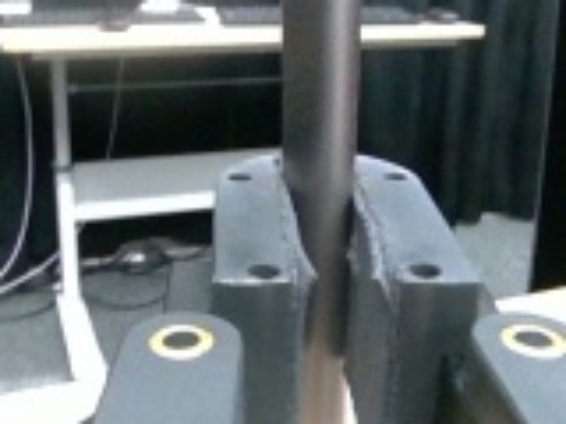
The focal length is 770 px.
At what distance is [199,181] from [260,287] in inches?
73.84

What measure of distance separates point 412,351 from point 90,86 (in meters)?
1.974

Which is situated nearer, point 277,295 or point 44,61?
point 277,295

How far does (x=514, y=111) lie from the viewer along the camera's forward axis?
2.621 m

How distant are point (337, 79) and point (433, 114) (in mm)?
2388

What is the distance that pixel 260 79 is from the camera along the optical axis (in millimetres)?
2118

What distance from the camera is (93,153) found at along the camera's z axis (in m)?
2.026

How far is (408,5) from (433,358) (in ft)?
7.333

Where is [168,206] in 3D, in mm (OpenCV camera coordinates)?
(-291, -15, 1914)

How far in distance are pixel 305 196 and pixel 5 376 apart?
1704 mm

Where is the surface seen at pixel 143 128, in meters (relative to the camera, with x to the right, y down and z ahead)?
(-0.380, -0.226, 2.048)

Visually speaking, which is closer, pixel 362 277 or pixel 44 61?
pixel 362 277

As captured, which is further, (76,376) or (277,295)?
(76,376)

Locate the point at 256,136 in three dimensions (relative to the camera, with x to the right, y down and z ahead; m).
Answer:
(-0.079, -0.217, 2.168)

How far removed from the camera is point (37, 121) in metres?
1.943

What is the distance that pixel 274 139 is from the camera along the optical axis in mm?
2188

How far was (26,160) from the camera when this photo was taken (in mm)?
1975

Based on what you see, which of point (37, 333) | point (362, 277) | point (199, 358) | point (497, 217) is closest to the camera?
point (199, 358)

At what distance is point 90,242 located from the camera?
2.206 metres

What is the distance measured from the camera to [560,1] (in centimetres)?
147.2

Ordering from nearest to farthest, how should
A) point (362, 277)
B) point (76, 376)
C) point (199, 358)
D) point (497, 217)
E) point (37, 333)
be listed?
point (199, 358), point (362, 277), point (76, 376), point (37, 333), point (497, 217)

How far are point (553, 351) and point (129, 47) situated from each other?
1.369m

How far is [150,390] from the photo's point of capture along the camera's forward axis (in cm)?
6.4
